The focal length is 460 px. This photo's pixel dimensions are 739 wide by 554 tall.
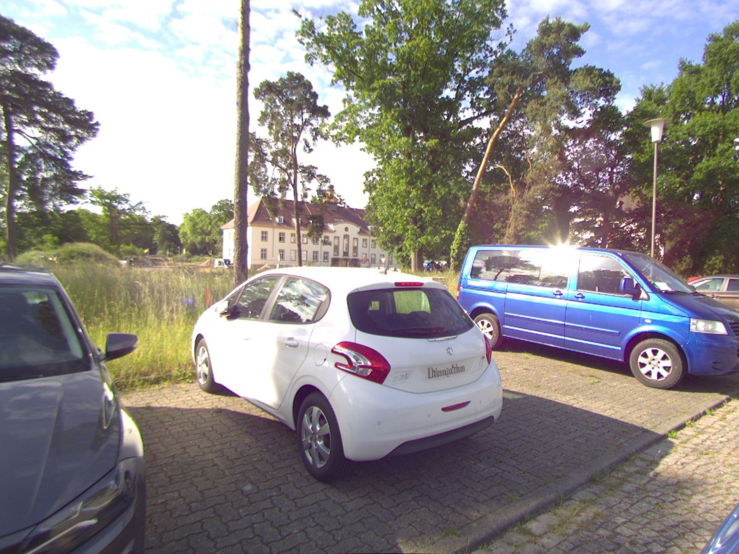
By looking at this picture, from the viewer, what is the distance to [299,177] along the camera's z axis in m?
50.4

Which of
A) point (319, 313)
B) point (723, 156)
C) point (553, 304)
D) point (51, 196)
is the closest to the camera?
point (319, 313)

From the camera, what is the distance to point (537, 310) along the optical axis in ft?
25.2

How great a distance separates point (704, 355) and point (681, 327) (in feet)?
1.37

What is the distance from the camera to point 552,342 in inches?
296

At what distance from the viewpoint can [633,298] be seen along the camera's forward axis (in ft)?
21.3

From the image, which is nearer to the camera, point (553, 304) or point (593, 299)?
point (593, 299)

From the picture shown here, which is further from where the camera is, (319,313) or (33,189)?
(33,189)

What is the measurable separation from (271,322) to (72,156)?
149 ft

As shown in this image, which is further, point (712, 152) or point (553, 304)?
point (712, 152)

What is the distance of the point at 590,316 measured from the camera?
697 centimetres

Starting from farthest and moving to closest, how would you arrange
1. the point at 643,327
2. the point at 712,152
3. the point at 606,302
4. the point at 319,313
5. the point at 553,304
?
the point at 712,152 → the point at 553,304 → the point at 606,302 → the point at 643,327 → the point at 319,313

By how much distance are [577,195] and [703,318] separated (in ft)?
130

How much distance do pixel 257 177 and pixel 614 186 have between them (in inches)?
1446

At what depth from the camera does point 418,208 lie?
4006 cm

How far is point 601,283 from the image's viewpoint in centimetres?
790

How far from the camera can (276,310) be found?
13.5ft

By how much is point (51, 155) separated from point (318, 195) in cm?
2425

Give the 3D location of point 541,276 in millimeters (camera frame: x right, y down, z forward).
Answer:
(2887, -7, 7583)

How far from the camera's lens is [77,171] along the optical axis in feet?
129

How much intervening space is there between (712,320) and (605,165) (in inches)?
1879

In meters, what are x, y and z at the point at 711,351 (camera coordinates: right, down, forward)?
(4.44, 0.93, 5.78)

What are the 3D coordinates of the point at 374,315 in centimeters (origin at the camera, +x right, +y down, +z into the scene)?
(4, 27, 334)
